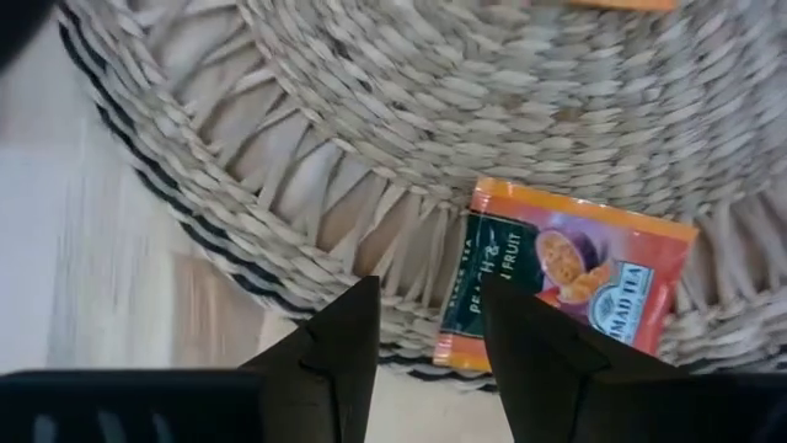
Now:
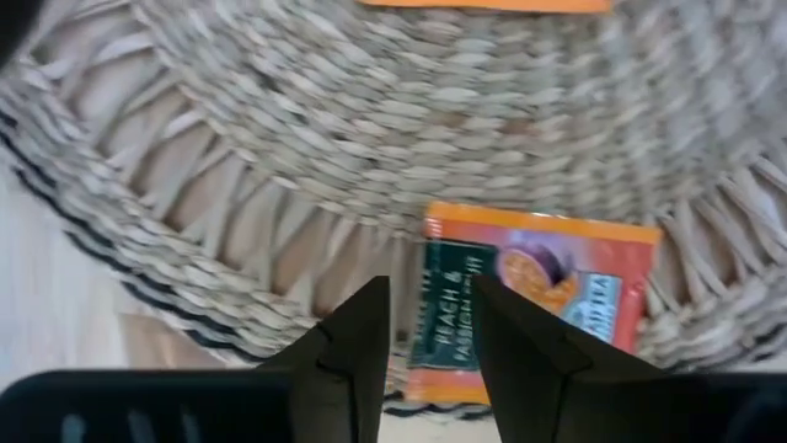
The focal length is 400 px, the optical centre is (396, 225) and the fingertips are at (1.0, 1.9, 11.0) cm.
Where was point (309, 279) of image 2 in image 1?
[354, 239]
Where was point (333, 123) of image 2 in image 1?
[396, 94]
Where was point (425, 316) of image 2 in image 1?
[461, 285]
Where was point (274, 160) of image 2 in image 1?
[336, 122]
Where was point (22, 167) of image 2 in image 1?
[106, 106]
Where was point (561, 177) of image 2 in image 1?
[606, 168]
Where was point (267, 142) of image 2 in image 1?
[332, 104]
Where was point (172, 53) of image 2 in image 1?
[254, 12]
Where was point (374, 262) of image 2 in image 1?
[418, 229]
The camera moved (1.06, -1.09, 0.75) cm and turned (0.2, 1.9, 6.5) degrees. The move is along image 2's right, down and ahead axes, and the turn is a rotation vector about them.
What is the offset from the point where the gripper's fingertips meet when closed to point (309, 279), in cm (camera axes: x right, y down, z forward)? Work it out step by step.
Same point in image 1: (354, 239)
Lens distortion: small
Corrected for the turn = (354, 239) rotated by (-0.2, -1.9, -6.5) degrees = (343, 246)
Parallax in x = 343 - 309 = 34 px
Pixels from centre = 343 - 396 = -53 px
Depth = (focal length * move right - pixels from centre * move ahead) / parallax = (400 * 1.06 - (-53) * 0.75) / 34 = (424 - (-39.75)) / 34 = 463.75 / 34 = 13.6 cm
Right of the camera = (x - centre x) * depth / focal length = (309 - 396) * 13.6 / 400 = -3.0 cm
Down from the camera = (y - centre y) * depth / focal length = (279 - 225) * 13.6 / 400 = 1.8 cm
Offset = (right, down, depth) - fingertips = (-3.0, 1.8, 13.6) - (1.0, 1.9, 11.0) = (-4.0, -0.1, 2.6) cm
Between the fingers? no
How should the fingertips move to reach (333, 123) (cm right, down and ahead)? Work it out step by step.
Same point in image 1: (396, 94)
Lens distortion: small
Corrected for the turn = (396, 94) rotated by (-0.2, -1.9, -6.5) degrees = (368, 97)
Parallax in x = 368 - 333 = 35 px
Pixels from centre = 368 - 396 = -28 px
Depth = (focal length * move right - pixels from centre * move ahead) / parallax = (400 * 1.06 - (-28) * 0.75) / 35 = (424 - (-21)) / 35 = 445 / 35 = 12.7 cm
Right of the camera = (x - centre x) * depth / focal length = (333 - 396) * 12.7 / 400 = -2.0 cm
Down from the camera = (y - centre y) * depth / focal length = (123 - 225) * 12.7 / 400 = -3.2 cm
Offset = (right, down, depth) - fingertips = (-2.0, -3.2, 12.7) - (1.0, 1.9, 11.0) = (-3.0, -5.1, 1.7) cm
Between the fingers? no
